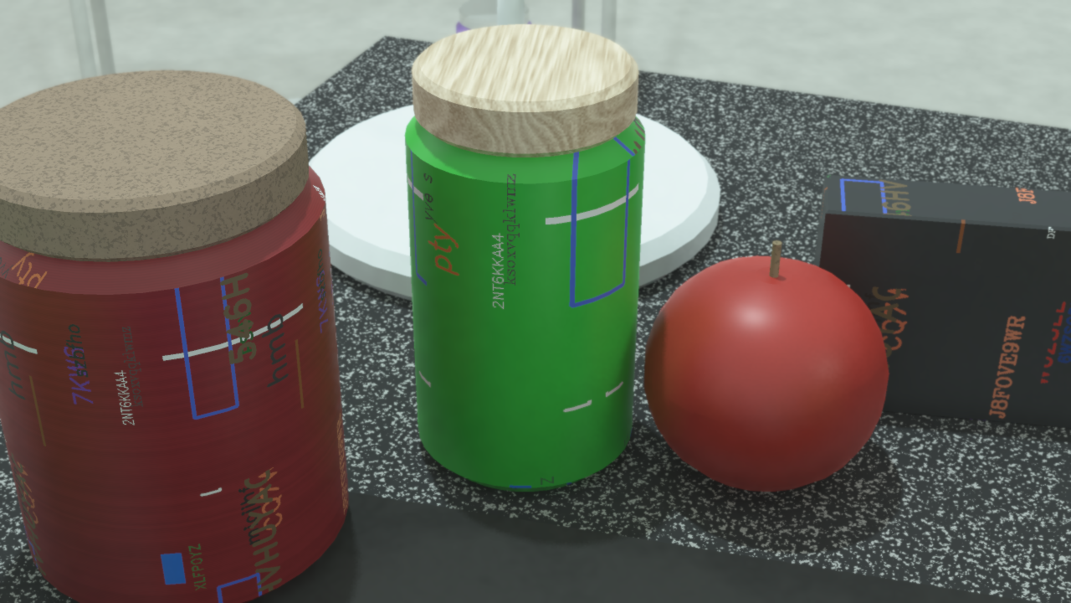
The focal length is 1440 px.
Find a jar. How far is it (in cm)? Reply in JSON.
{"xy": [525, 252], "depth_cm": 36.9}
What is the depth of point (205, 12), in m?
2.576
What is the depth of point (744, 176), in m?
0.597
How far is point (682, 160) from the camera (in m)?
0.567
